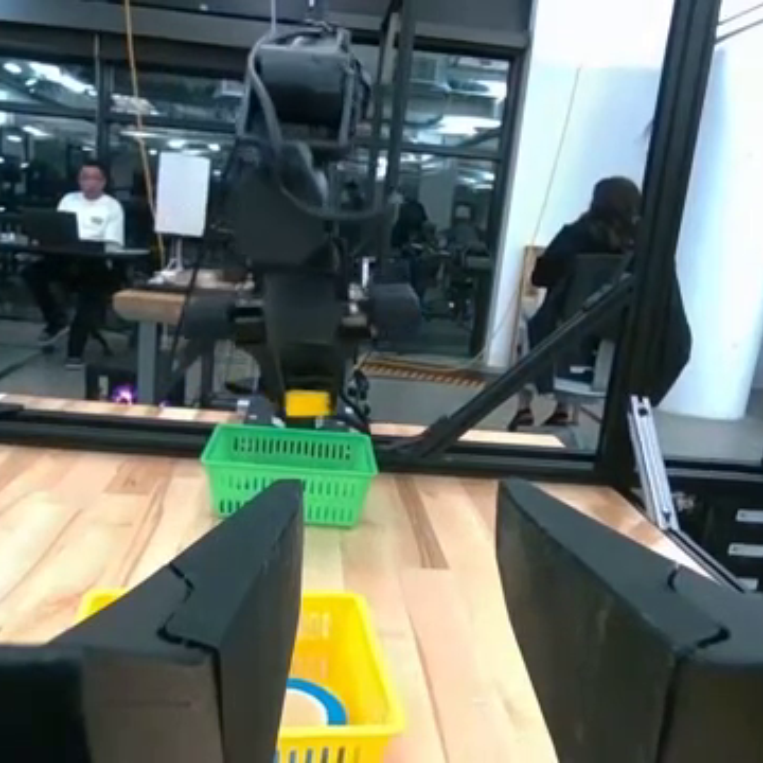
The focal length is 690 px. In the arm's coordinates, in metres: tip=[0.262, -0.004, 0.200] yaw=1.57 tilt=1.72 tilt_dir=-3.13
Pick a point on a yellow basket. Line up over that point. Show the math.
Yellow basket: pixel (340, 660)
Spot straight below the gripper: below the picture
Offset right in the picture ≈ 0.004 m
Offset up in the picture ≈ 0.244 m
Picture right, in the arm's axes = (cos(yaw), sin(yaw)) = (cos(1.57), sin(1.57)) = (0.001, 1.000)
Picture up, in the arm's axes = (-sin(yaw), cos(yaw)) = (-1.000, 0.001)
Move = offset right * picture right + offset up * picture up = 0.004 * (0.001, 1.000) + 0.244 * (-1.000, 0.001) = (-0.244, 0.004) m
New position = tip + move = (0.262, -0.004) + (-0.244, 0.004) = (0.018, 0.000) m
Distance to move = sqrt((-0.244)^2 + 0.004^2) = 0.244 m
Already lined up (within 0.02 m)? 0.244 >= 0.02, so no
